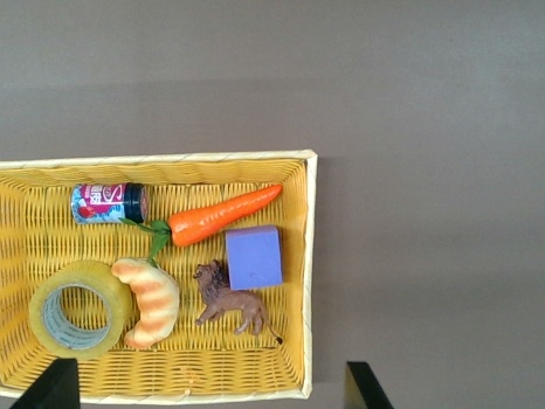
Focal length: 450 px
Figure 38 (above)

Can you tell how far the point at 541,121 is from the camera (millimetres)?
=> around 574 mm
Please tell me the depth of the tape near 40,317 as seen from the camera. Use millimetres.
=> around 517 mm
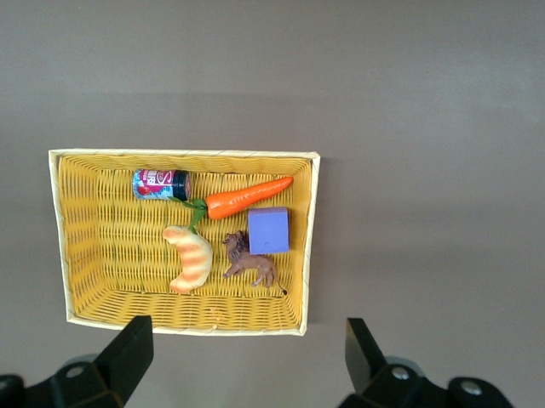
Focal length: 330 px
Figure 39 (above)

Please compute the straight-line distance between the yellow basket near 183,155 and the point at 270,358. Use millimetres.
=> around 403 mm
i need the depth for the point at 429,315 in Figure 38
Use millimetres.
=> around 600 mm
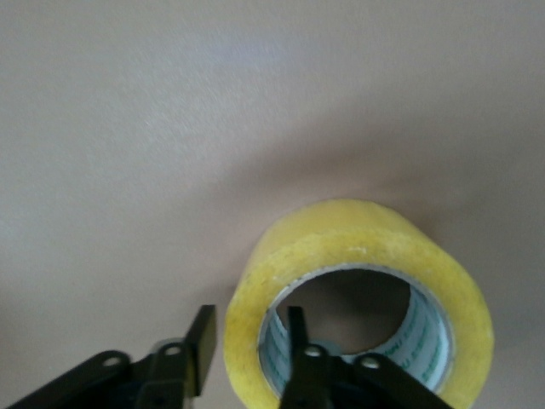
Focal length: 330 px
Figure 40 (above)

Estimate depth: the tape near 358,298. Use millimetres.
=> around 187 mm
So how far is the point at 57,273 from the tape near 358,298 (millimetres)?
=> around 182 mm
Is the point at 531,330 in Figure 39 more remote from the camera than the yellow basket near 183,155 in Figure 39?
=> yes
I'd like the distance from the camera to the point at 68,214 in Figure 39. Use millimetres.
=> around 508 mm
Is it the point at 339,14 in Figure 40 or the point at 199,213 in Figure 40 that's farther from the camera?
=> the point at 199,213 in Figure 40
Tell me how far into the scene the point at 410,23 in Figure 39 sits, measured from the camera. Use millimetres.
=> around 499 mm
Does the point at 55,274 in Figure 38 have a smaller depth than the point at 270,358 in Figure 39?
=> yes
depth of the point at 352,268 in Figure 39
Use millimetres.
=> around 575 mm
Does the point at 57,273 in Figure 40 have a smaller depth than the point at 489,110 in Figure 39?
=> yes
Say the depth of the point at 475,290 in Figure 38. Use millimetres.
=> around 598 mm
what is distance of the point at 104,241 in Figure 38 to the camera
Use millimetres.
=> around 560 mm
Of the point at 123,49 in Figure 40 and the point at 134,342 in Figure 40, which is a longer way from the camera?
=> the point at 134,342 in Figure 40
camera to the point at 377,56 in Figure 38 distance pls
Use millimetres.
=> around 553 mm
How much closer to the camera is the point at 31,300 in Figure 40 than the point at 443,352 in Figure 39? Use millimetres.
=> 400 mm
